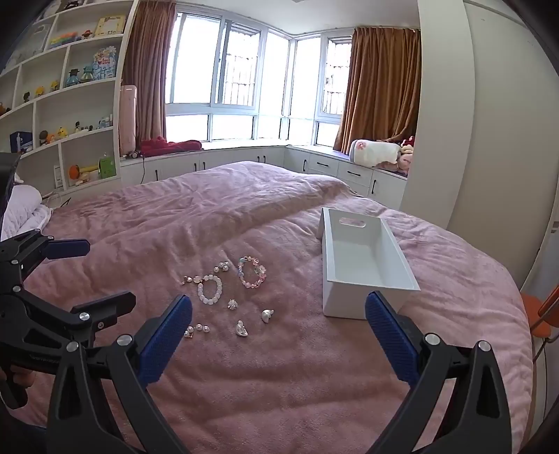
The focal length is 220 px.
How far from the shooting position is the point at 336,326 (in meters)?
0.363

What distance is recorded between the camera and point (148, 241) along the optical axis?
48.1 centimetres

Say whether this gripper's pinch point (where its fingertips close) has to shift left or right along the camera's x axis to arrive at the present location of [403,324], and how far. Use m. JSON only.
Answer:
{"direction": "right", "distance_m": 0.056}

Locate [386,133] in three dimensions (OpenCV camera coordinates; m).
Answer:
(1.140, -1.042, 1.898)

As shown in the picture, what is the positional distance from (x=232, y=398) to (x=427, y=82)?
1.702 m

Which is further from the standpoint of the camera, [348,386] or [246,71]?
[246,71]

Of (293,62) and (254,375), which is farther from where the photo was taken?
(293,62)

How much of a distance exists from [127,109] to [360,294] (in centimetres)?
187.4

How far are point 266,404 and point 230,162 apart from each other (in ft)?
6.358

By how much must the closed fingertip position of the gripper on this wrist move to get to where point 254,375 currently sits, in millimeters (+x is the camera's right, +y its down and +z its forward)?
(-38, 182, 145)

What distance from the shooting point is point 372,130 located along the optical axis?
2026mm

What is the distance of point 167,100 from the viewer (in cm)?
169.8

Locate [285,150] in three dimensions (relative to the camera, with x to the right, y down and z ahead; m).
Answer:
(0.073, -0.935, 2.344)

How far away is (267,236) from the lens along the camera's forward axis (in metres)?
0.571

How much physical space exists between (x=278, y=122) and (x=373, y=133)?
147.7 cm

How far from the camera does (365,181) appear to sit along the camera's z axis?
1.782 metres

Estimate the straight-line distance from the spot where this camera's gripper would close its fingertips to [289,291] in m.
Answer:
0.312

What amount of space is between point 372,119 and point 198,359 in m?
2.500

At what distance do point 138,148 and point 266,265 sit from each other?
1721 mm

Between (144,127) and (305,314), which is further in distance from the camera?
(144,127)

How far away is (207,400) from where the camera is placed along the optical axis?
0.225m

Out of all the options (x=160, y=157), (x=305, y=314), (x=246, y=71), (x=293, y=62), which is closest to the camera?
(x=305, y=314)

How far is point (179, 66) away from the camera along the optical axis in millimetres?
1578

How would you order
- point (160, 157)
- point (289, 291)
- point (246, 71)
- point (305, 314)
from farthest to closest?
point (246, 71) > point (160, 157) > point (289, 291) > point (305, 314)

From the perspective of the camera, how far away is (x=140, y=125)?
1417mm

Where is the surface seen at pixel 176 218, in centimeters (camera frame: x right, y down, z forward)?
(-33.9, -4.4, 65.0)

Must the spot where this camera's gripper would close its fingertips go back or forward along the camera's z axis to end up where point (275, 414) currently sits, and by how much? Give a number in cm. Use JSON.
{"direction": "forward", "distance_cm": 9.3}
